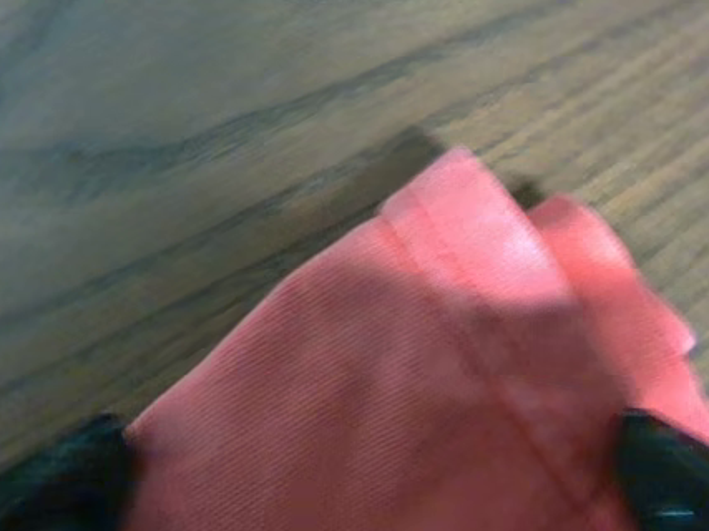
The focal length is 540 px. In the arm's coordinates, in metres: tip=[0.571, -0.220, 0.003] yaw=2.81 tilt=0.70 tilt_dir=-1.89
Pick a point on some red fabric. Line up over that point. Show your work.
Red fabric: pixel (391, 417)
Where the gripper would land: (369, 440)
Gap right in the image ≈ 0.004 m
Gap up in the image ≈ 0.004 m
Image right, in the arm's axes = (cos(yaw), sin(yaw)) = (cos(2.81), sin(2.81)) = (-0.946, 0.326)
Image up, in the arm's axes = (-sin(yaw), cos(yaw)) = (-0.326, -0.946)
Move = gap right × image right + gap up × image up = 0.004 × (-0.946, 0.326) + 0.004 × (-0.326, -0.946) = (-0.005, -0.002) m
Goal = tip + move = (0.571, -0.220) + (-0.005, -0.002) = (0.566, -0.222) m
Distance to move = √((-0.005)² + (-0.002)²) = 0.005 m
Lined up to begin with (within 0.02 m)? 0.005 < 0.02, so yes
